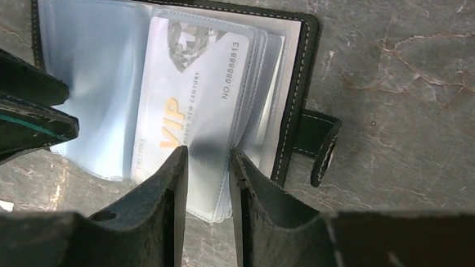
[request] If the image centre were the origin and the x-axis pointed right, would the card holder at <163, 74>'s x value be negative or positive?
[reply] Negative.
[request] Suppose a camera move to centre the card holder at <163, 74> is too large. Which side of centre will the card holder at <163, 74> end up on, left or right?
[reply] Right.
